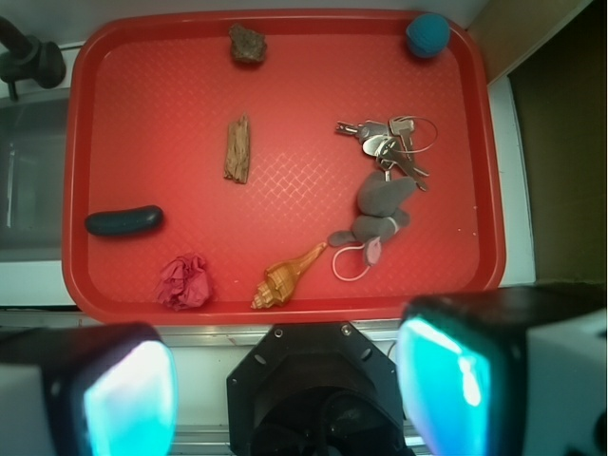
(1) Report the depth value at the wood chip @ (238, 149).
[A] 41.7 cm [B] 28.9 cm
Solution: B
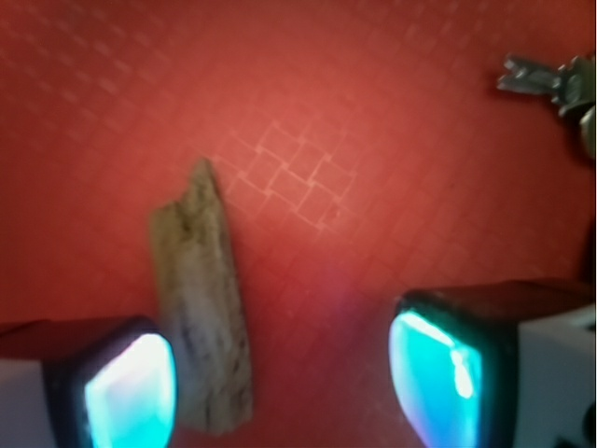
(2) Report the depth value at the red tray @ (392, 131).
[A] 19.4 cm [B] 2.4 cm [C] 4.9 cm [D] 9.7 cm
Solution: D
